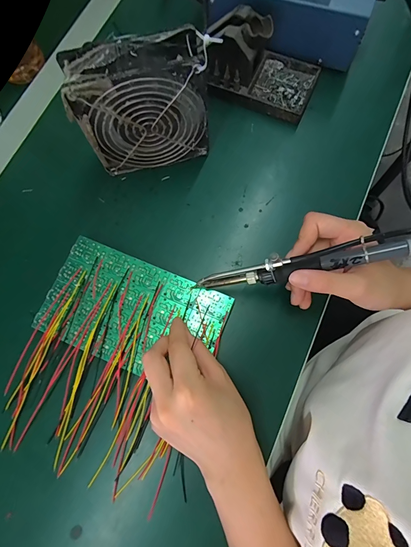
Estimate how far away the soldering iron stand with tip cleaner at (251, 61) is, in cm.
35.1
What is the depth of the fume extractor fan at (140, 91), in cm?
30.6
